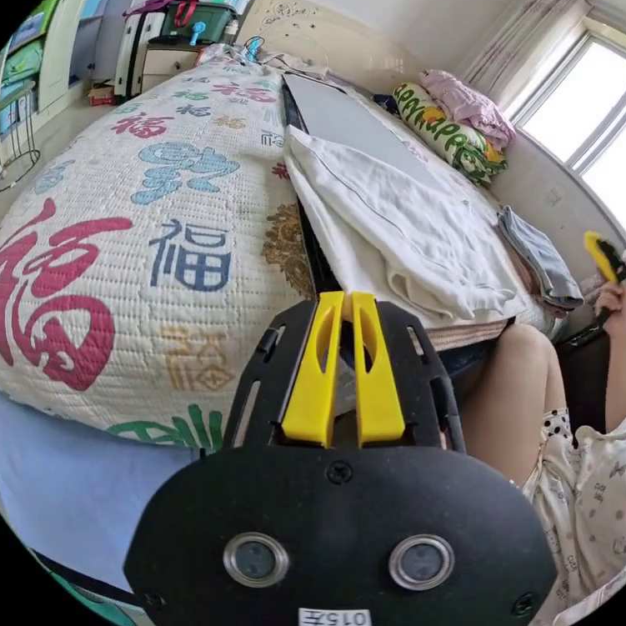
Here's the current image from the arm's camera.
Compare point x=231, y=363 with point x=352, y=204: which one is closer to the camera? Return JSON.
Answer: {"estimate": "point x=231, y=363"}
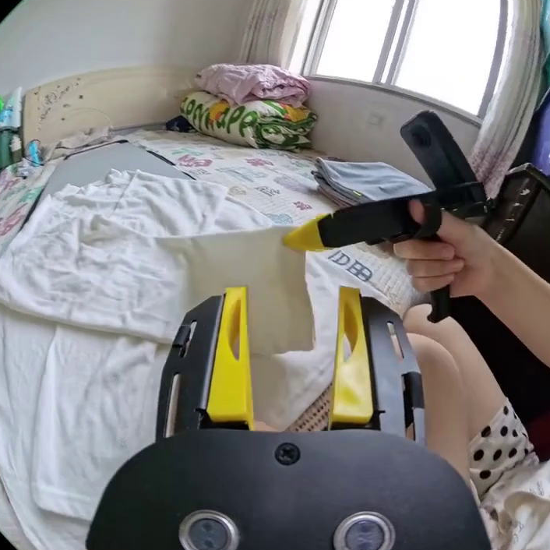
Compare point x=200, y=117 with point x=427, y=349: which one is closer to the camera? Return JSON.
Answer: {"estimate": "point x=427, y=349"}
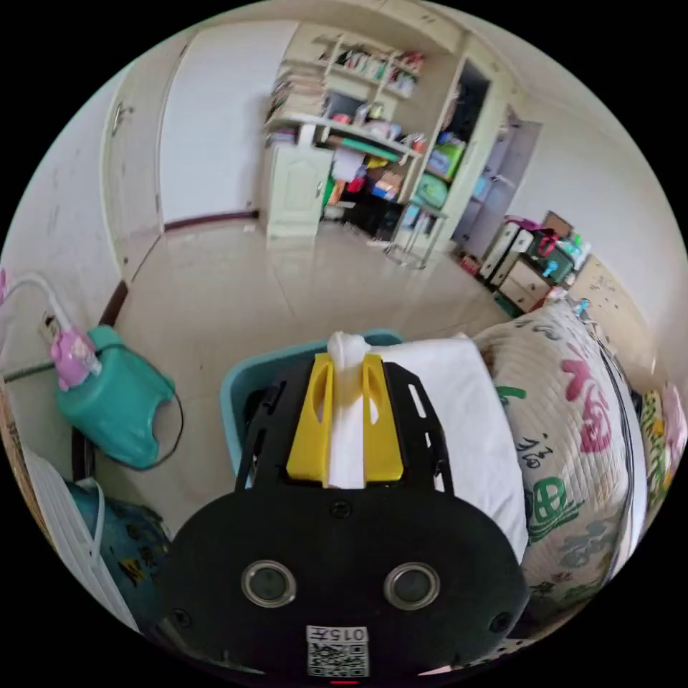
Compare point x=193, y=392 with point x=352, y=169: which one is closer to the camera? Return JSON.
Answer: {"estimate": "point x=193, y=392"}
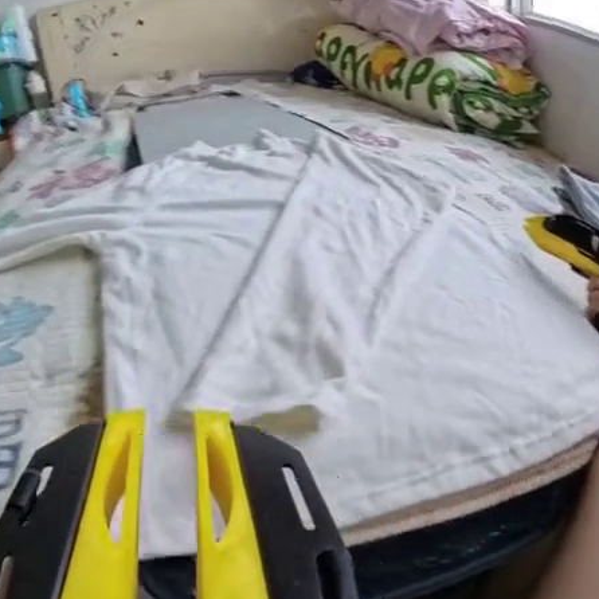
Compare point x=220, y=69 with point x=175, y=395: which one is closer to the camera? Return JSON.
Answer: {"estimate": "point x=175, y=395"}
